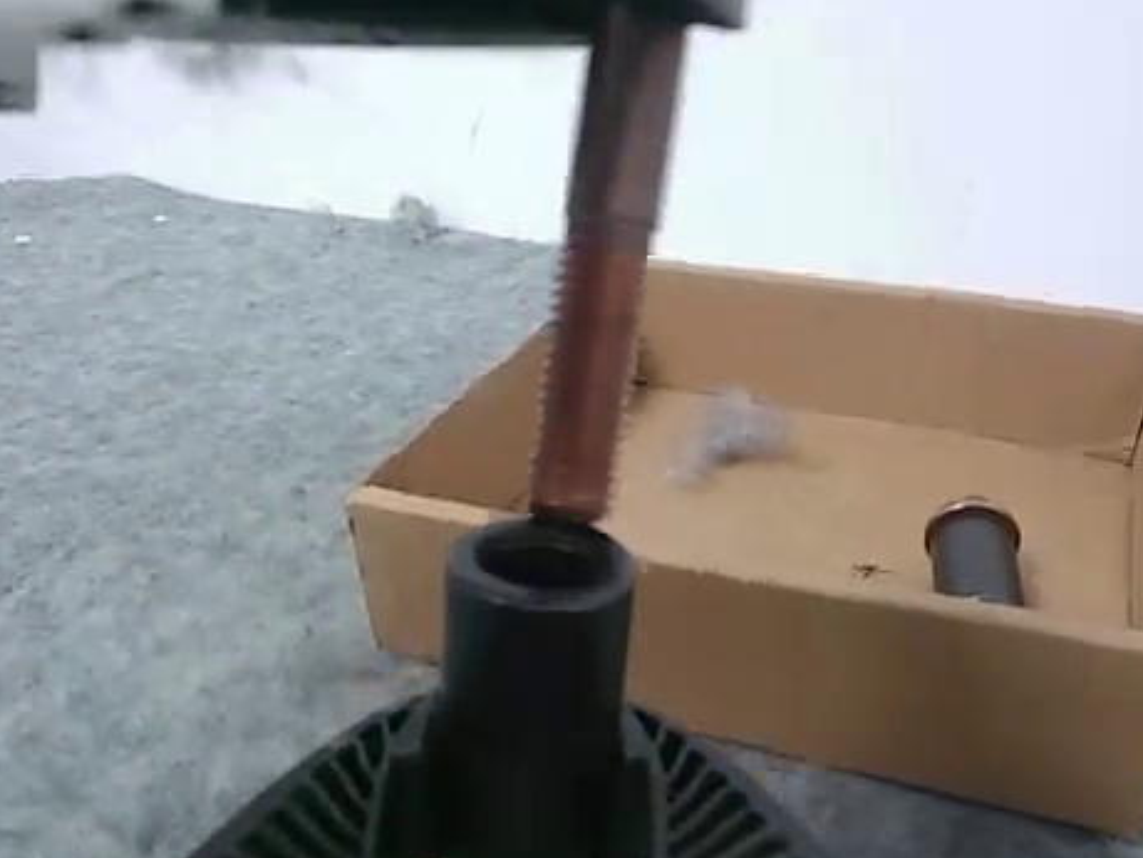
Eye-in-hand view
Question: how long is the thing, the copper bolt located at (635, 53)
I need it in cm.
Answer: roughly 4.9 centimeters

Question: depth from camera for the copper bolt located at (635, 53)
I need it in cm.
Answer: roughly 10.7 centimeters

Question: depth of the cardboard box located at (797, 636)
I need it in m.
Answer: roughly 0.193 meters

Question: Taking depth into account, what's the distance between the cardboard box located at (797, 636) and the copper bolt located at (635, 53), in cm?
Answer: roughly 11.3 centimeters

